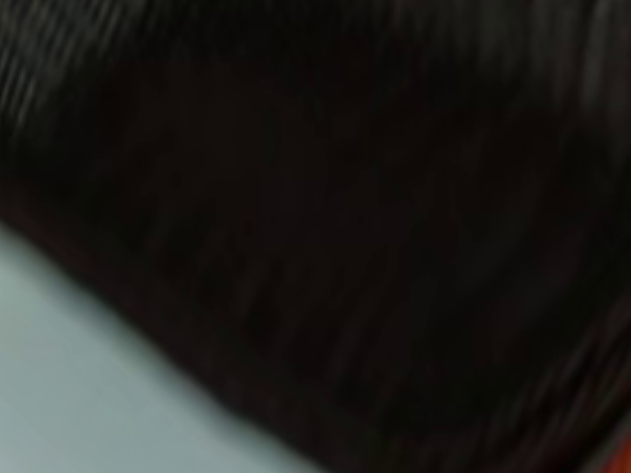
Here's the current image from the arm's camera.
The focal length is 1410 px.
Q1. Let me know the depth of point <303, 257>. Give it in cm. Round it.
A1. 47 cm

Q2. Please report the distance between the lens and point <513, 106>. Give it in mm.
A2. 490 mm

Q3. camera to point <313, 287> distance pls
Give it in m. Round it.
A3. 0.46 m

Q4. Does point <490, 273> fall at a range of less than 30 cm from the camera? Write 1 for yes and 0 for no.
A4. 0

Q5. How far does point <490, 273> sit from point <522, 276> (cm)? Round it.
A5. 1 cm

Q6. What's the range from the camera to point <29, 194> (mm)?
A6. 395 mm

